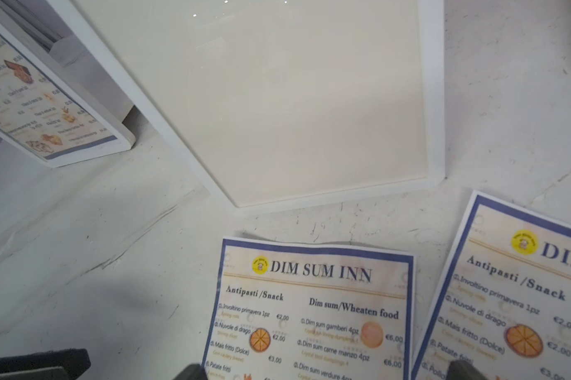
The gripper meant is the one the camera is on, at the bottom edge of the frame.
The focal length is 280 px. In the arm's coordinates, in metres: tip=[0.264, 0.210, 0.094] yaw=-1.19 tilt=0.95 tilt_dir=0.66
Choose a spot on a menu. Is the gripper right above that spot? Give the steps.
Menu: pixel (308, 359)
Where the gripper would land: (373, 370)
Offset right in the picture: about -0.041 m
Offset up in the picture: about 0.005 m
Picture right, in the arm's axes = (cos(yaw), sin(yaw)) = (cos(-1.19), sin(-1.19)) = (0.372, -0.928)
Picture up, in the arm's axes = (-sin(yaw), cos(yaw)) = (0.928, 0.372)
Move = offset right * picture right + offset up * picture up = -0.041 * (0.372, -0.928) + 0.005 * (0.928, 0.372) = (-0.011, 0.040) m
Target = tip + move = (0.264, 0.210) + (-0.011, 0.040) = (0.253, 0.250) m
Length of the move = sqrt((-0.011)^2 + 0.040^2) = 0.041 m
Lined up (within 0.02 m)? 0.041 >= 0.02, so no
